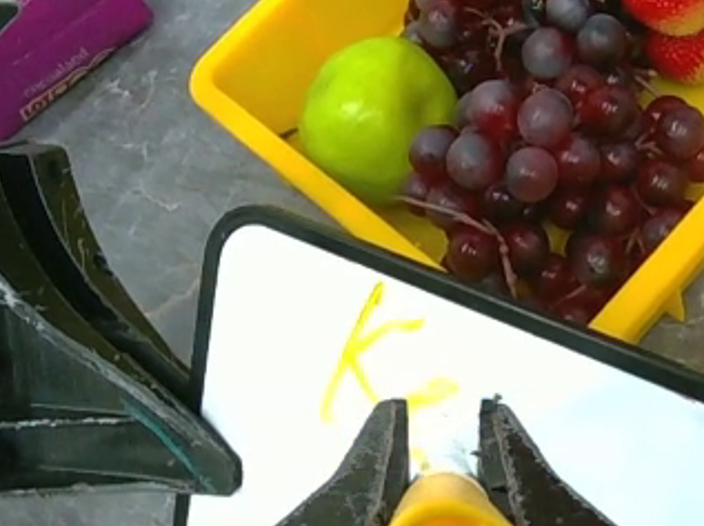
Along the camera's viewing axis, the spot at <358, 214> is 35.1 cm out.
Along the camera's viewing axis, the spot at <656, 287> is 28.8 cm out.
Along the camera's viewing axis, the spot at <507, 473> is 10.7 cm out.
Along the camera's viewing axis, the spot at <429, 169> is 34.3 cm out.
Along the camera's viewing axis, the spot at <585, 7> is 35.2 cm out.
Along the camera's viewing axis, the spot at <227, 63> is 42.6 cm out.
